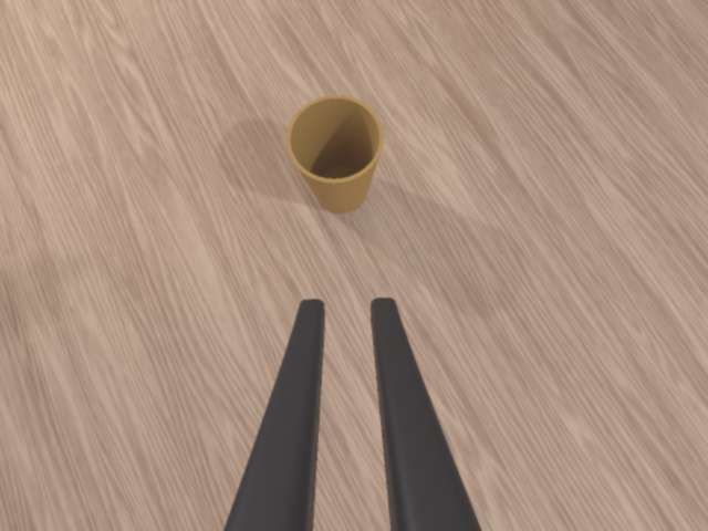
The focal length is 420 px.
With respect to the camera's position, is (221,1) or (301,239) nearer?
(301,239)

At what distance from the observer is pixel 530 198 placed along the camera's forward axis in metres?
0.395

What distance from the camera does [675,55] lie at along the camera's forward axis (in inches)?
16.80

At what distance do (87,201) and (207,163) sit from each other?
12.0cm

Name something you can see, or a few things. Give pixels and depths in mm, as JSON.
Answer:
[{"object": "cup", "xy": [336, 149], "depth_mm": 378}]

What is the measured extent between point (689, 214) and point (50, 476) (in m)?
0.609

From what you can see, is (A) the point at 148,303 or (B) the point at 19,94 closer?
(A) the point at 148,303

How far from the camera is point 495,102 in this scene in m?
0.419

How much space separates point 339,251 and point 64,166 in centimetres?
28.6

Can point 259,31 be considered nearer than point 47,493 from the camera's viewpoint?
No

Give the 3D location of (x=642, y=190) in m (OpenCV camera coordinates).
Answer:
(0.272, -0.070, 0.394)

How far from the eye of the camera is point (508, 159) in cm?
40.4

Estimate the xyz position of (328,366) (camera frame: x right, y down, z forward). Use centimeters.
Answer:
(-2.3, 8.8, 36.4)

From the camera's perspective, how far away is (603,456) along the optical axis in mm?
343

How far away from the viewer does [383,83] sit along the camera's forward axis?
42.7cm

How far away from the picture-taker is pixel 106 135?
16.53 inches

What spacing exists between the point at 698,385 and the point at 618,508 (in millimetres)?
124

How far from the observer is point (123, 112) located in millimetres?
425
